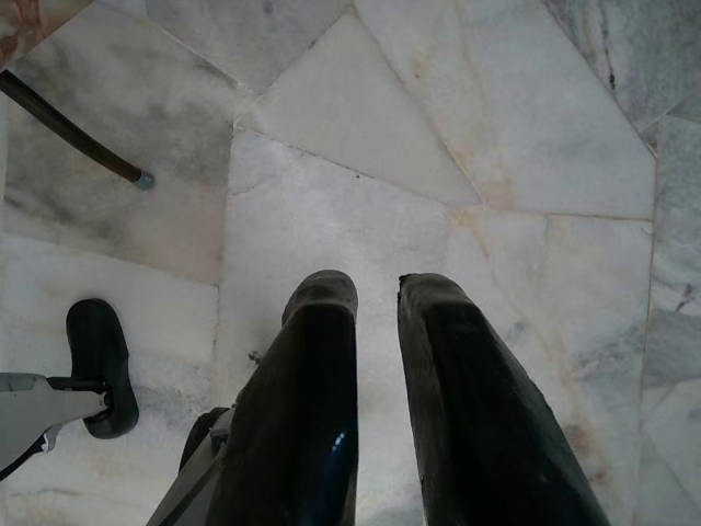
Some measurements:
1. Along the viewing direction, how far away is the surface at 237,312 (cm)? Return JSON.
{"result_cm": 63.9}
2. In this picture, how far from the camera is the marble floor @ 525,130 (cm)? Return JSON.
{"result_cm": 65.8}
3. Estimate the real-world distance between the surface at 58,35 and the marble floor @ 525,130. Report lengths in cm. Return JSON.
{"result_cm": 68.3}
